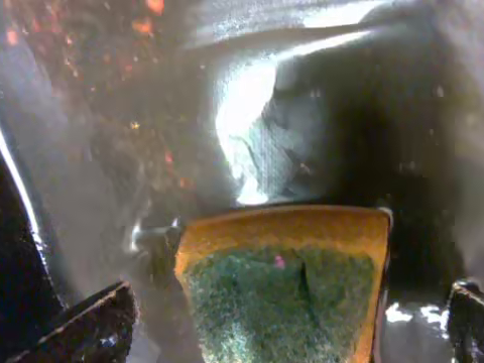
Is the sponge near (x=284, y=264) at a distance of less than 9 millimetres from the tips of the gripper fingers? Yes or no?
no
